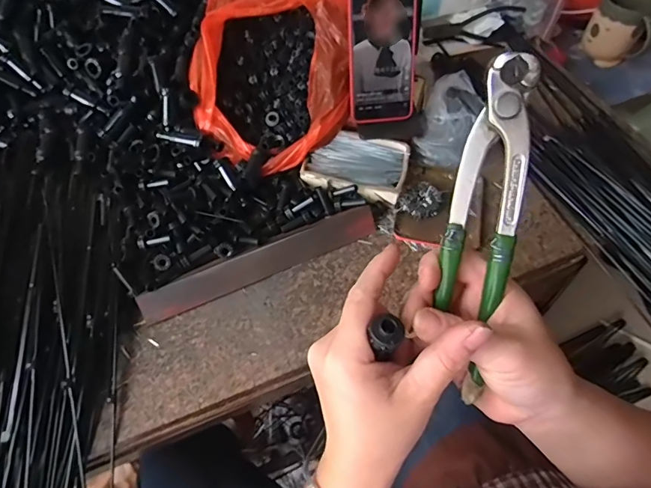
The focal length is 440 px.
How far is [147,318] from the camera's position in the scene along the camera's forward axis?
18.99 inches

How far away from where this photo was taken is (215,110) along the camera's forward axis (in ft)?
1.831

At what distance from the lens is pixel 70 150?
54.3cm

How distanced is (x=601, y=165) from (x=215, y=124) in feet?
1.631

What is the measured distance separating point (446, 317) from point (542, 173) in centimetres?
41.7

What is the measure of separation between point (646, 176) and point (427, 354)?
1.682ft

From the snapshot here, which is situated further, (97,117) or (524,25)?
(524,25)

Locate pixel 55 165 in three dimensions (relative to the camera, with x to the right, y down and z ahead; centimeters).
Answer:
(-33.1, -9.7, 52.8)

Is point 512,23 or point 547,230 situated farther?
point 512,23

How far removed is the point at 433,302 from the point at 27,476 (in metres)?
0.382

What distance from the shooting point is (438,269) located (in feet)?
0.869

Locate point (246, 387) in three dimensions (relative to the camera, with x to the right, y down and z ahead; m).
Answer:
(-0.081, 0.147, 0.451)

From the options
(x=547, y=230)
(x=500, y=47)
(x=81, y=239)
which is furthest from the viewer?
(x=500, y=47)

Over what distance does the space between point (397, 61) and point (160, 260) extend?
36.5 centimetres

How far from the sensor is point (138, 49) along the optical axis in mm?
580

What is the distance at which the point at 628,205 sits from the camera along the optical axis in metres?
0.553

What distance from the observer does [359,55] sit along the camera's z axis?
1.731ft

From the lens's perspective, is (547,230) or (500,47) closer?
(547,230)

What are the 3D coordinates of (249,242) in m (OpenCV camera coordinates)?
(-0.090, -0.002, 0.520)

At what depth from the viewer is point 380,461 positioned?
24.7 cm

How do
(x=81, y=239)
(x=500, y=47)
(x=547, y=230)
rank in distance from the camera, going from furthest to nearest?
(x=500, y=47), (x=547, y=230), (x=81, y=239)

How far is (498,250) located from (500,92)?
8.5 cm

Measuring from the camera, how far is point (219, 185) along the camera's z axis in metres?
0.536
